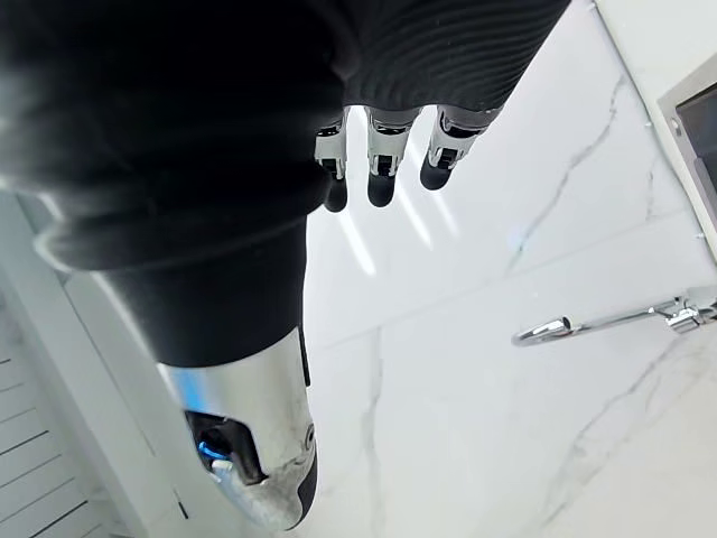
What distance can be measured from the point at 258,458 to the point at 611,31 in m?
0.81

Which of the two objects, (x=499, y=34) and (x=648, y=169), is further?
(x=648, y=169)

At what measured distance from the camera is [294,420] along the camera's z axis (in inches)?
3.07

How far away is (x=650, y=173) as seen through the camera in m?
0.60

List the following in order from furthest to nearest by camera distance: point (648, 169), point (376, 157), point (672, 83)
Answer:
point (648, 169), point (672, 83), point (376, 157)

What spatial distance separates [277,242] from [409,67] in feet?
0.17

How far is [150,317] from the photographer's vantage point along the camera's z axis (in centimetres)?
6.2

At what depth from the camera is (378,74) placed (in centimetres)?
7.9

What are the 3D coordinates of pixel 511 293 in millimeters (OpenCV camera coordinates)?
(367, 29, 767)

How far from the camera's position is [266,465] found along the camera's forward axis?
0.08 meters

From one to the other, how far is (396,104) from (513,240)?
73.7 cm

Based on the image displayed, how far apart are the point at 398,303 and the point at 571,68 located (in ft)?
1.98

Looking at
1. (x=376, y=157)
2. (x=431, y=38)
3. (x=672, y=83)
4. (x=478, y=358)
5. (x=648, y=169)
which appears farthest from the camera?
(x=478, y=358)

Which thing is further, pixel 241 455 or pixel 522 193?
pixel 522 193

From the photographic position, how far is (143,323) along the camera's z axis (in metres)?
0.06

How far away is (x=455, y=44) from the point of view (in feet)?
0.24

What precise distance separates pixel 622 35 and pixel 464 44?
0.69 metres

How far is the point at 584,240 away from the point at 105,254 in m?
0.81

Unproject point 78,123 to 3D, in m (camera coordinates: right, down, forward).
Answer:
(-0.036, -0.021, 0.045)

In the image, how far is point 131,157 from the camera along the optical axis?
4.8cm

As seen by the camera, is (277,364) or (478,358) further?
(478,358)

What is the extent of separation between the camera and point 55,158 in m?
0.05

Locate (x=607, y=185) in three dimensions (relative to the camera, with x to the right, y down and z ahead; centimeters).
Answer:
(48.6, -17.8, 63.5)
